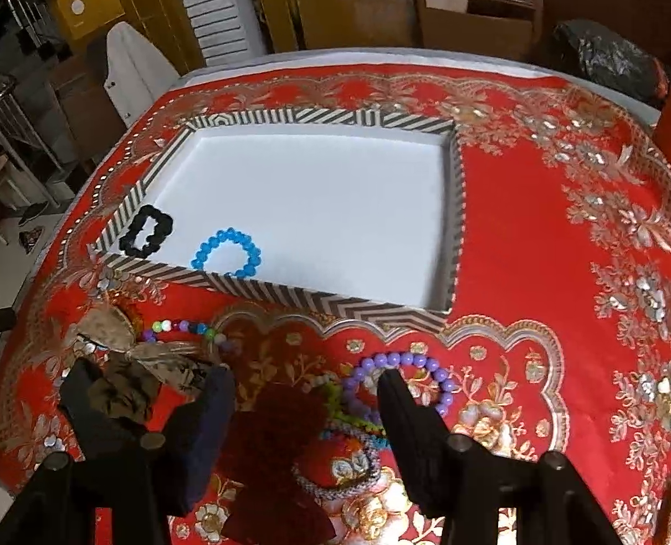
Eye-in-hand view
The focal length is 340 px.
1. Say the depth of the gauzy bow at x=151, y=352.
Depth: 21.9 cm.
2. Estimate the distance from the camera to the dark red scrunchie at x=279, y=420.
Roughly 19.1 cm from the viewpoint.
3. Based on this photo, what's the distance between the striped-rim box at x=317, y=298 and the surface at x=409, y=478?
Approximately 16.2 cm.
